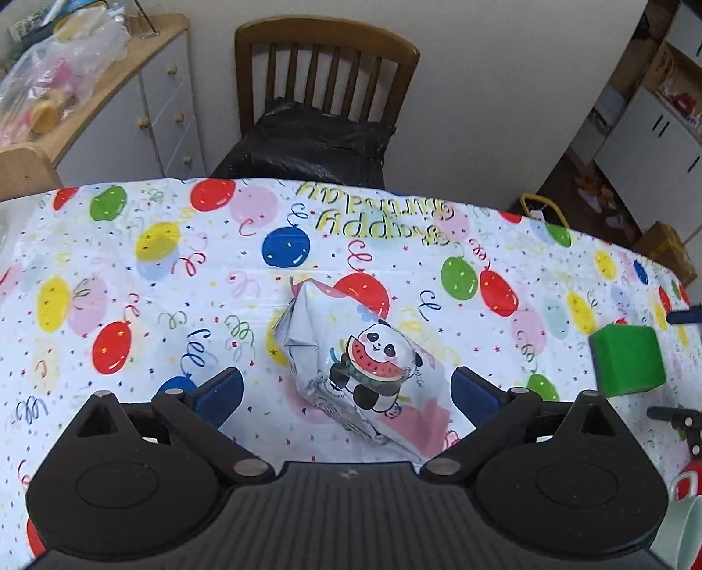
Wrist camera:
> ok so pixel x=282, y=439 and pixel x=485, y=144, which one is further away from the camera in this shot
(A) pixel x=282, y=439
(B) pixel x=485, y=144
(B) pixel x=485, y=144
> i need the depth for pixel x=555, y=483
(A) 7.5 cm
(B) 2.6 cm
(C) 4.4 cm
(C) 4.4 cm
> Which one is closer up, pixel x=406, y=390 or pixel x=240, y=44?
(A) pixel x=240, y=44
(B) pixel x=406, y=390
(B) pixel x=406, y=390
> what depth is pixel x=236, y=82 at
(A) 65.6 cm
(B) 103.3 cm
(A) 65.6 cm
> From pixel x=485, y=144, how far is pixel x=406, y=390?
(A) 195.5 cm
(B) 101.1 cm
(B) 101.1 cm
> What distance separates pixel x=601, y=115 from the camera?
(A) 164.2 cm
(B) 352.8 cm
(A) 164.2 cm
